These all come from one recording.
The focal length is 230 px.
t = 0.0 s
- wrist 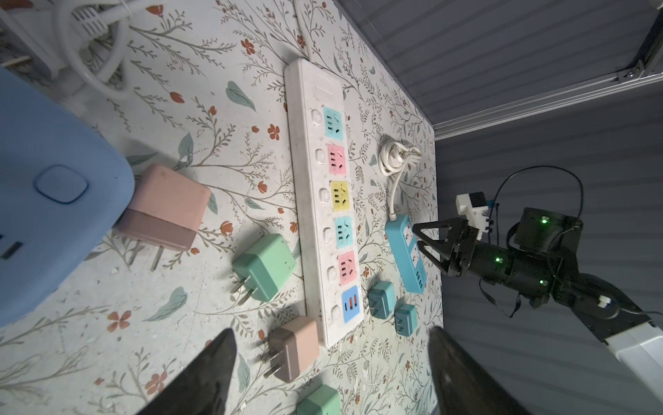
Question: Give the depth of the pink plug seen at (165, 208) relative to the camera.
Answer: 15.0 cm.

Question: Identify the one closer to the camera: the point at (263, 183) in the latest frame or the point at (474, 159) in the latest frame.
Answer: The point at (263, 183) in the latest frame.

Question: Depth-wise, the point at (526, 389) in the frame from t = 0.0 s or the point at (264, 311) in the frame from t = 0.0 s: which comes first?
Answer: The point at (264, 311) in the frame from t = 0.0 s.

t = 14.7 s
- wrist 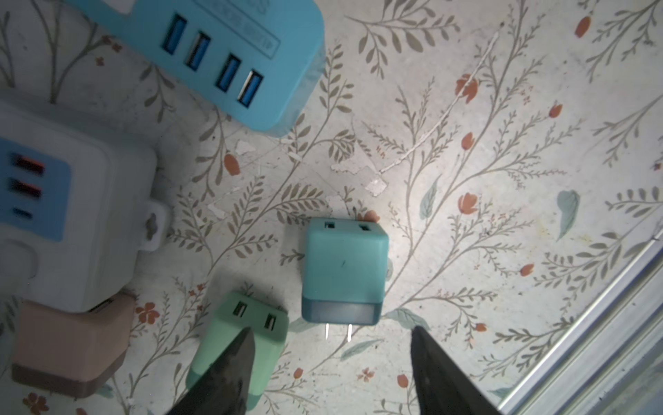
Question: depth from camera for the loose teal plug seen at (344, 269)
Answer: 11.1 cm.

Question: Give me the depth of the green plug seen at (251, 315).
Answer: 12.8 cm.

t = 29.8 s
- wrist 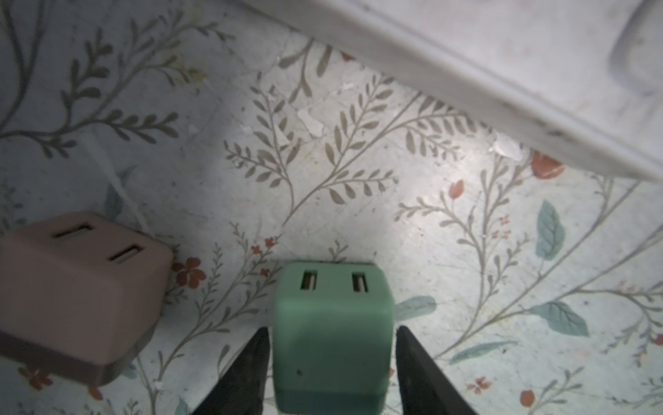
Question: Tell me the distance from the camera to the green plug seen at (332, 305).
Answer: 7.2 cm.

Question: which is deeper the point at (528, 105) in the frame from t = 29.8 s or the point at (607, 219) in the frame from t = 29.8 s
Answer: The point at (607, 219) in the frame from t = 29.8 s.

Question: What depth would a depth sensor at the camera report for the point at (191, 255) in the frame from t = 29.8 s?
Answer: 9.6 cm.

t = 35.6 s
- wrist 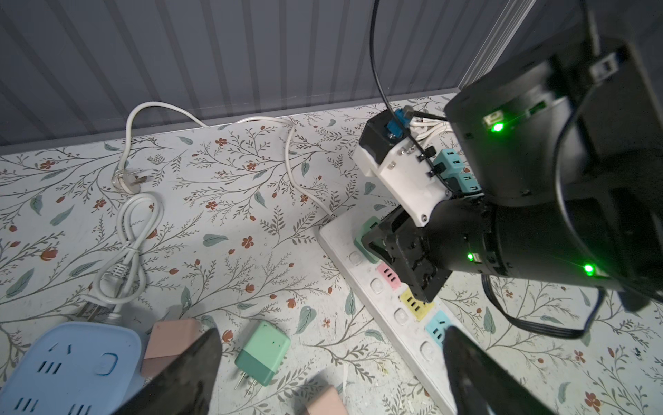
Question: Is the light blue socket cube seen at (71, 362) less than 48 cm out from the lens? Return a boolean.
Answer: True

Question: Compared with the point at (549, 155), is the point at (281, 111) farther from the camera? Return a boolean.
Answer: True

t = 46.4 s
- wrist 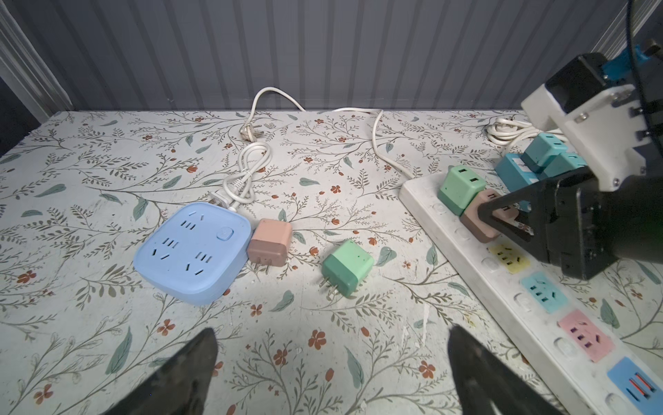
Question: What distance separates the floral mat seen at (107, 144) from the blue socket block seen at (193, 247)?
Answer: 30.9 cm.

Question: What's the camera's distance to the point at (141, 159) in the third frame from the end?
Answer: 8.5 cm.

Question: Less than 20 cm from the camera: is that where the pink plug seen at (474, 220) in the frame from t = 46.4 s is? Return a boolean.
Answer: False

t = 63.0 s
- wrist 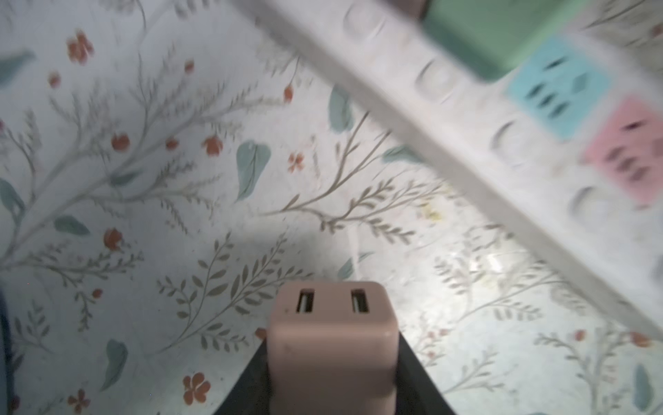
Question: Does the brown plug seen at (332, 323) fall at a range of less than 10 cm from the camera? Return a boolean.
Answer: True

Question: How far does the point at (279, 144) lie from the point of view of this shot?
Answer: 13.5 cm.

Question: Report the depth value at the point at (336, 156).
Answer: 13.4 cm.

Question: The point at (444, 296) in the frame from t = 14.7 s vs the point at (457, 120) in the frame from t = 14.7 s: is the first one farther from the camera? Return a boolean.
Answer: True

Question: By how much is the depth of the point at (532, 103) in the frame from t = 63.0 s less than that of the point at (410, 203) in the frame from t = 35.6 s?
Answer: 9.2 cm.

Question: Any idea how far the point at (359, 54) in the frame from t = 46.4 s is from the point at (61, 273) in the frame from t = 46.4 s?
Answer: 56.6 cm.

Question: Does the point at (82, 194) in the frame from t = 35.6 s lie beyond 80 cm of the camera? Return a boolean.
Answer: False

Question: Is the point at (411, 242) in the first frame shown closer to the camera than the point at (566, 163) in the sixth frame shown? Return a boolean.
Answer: False

